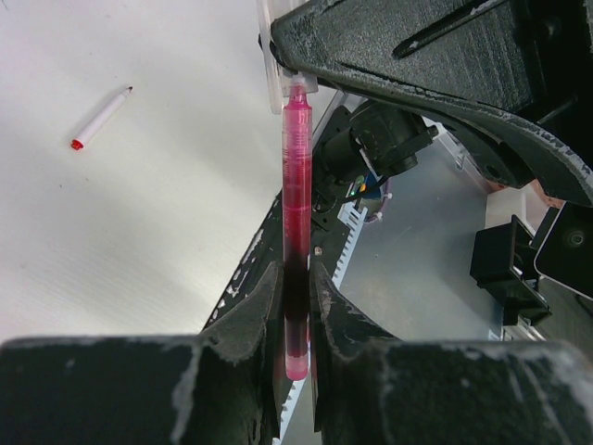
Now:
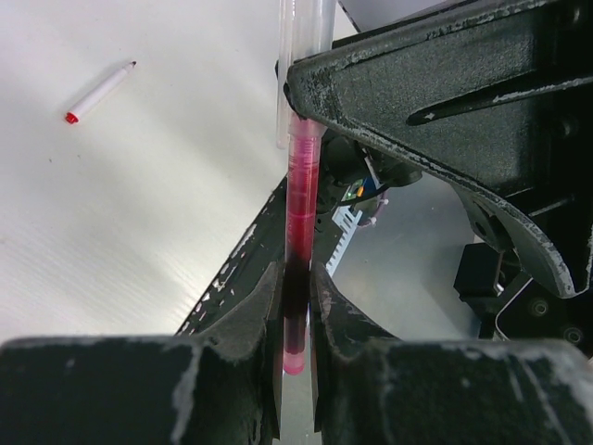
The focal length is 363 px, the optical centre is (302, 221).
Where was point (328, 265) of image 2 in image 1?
[339, 263]
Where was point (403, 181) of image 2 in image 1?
[399, 167]
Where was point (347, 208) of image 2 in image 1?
[352, 205]
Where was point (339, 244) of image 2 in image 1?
[348, 241]
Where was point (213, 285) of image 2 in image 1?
[227, 291]
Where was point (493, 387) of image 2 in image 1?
on the gripper
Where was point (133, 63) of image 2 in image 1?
[130, 88]
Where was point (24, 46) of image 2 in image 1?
[29, 84]
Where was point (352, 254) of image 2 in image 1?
[362, 251]
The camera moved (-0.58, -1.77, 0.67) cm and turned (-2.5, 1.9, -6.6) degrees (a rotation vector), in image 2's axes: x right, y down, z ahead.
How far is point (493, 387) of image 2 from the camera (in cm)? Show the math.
Match in image 1: it moves with the camera, so can't triangulate
Estimated depth ≈ 3.1 cm
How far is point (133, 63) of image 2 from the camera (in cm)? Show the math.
Match in image 1: (130, 88)
Lens distortion: small
With the camera's turn undone = (130, 88) rotated by (2.5, -1.9, 6.6) degrees = (130, 47)
Parallax in y = 47 - 63 = -16 px
Pixels from centre = 47 - 221 = -174 px
Depth = (focal length · move down - pixels from centre · move ahead) / parallax = (363 · (-1.77) - (-174) · 0.67) / (-16) = (-642.51 - (-116.58)) / (-16) = -525.93 / (-16) = 32.9 cm
